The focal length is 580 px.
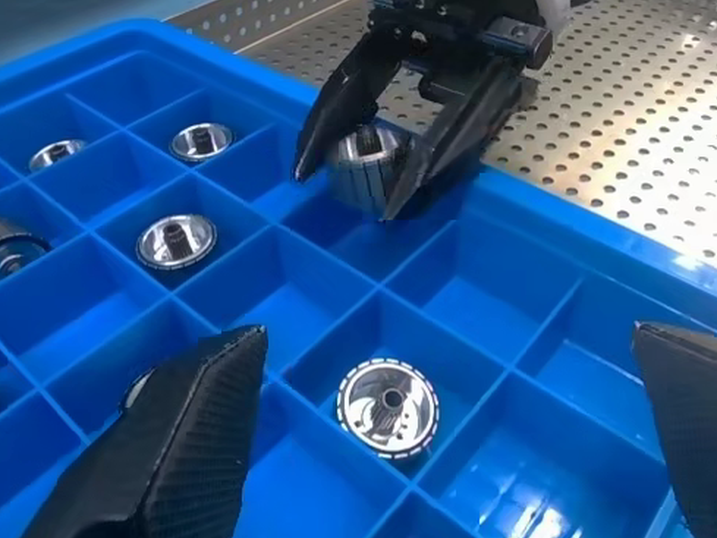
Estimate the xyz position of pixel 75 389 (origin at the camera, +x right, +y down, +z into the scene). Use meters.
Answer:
(-0.099, 0.042, 0.201)

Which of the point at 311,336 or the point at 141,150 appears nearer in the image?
the point at 311,336

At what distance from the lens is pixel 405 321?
21.6 centimetres

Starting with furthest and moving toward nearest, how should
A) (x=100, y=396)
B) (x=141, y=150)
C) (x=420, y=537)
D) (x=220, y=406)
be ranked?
(x=141, y=150) > (x=100, y=396) > (x=420, y=537) > (x=220, y=406)

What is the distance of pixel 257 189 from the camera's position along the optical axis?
0.303 meters

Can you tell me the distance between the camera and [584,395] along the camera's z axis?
8.41 inches

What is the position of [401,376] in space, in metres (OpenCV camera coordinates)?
(0.015, 0.038, 0.203)

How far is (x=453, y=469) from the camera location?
0.626ft

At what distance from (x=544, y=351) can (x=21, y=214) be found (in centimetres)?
24.2

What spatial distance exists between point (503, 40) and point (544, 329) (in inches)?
4.28

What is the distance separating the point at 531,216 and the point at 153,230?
0.162m

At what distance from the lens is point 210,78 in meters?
0.315

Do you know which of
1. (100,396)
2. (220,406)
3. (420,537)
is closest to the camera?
(220,406)

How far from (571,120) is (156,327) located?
294mm

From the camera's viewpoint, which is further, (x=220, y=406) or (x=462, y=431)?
(x=462, y=431)

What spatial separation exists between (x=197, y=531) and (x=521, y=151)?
1.074 feet

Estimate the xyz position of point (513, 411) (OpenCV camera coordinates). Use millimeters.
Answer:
(55, 50, 198)

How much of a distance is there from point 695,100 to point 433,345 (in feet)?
1.021

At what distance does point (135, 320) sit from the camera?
21.2cm

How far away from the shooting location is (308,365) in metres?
0.205

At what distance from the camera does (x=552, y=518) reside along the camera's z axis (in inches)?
7.31

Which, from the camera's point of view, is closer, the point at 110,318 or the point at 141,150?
the point at 110,318

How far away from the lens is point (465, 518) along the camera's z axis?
0.188 metres
